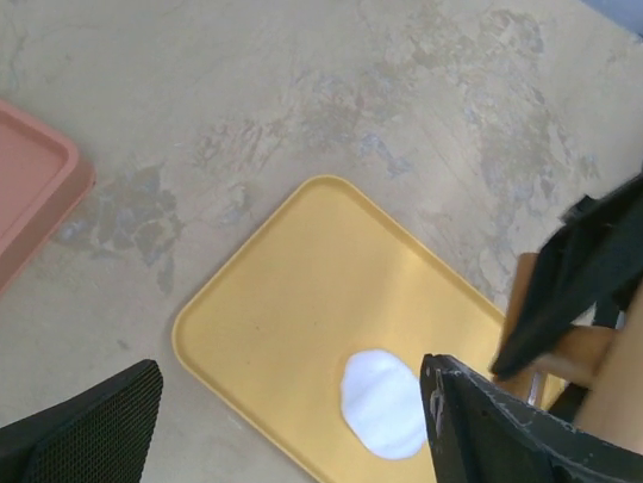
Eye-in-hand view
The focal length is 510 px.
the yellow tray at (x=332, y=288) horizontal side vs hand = right
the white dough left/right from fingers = right by 2.2 inches
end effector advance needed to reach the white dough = 5.3 inches
